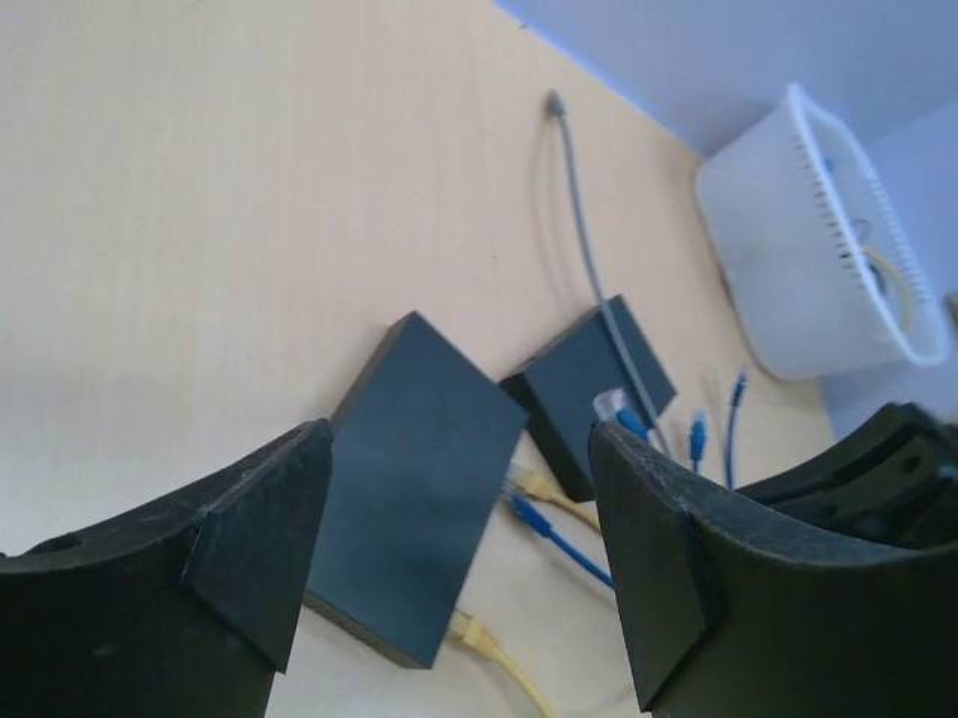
Q1. Is the smaller black box at (557,385) past the 20 inches mark from the gripper's fingertips when measured in a straight line?
Options: Yes | No
A1. No

Q2. Is the dark box at (427,430) on the left-hand side of the gripper?
Options: No | Yes
A2. Yes

